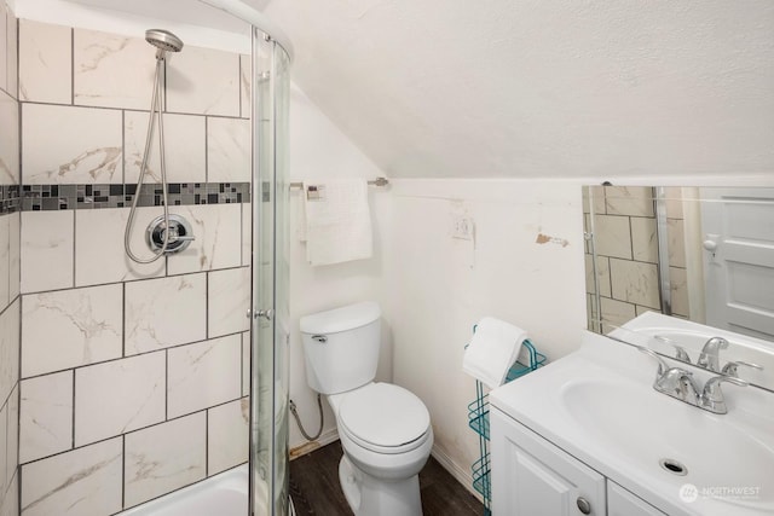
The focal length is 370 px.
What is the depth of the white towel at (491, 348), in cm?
134.5
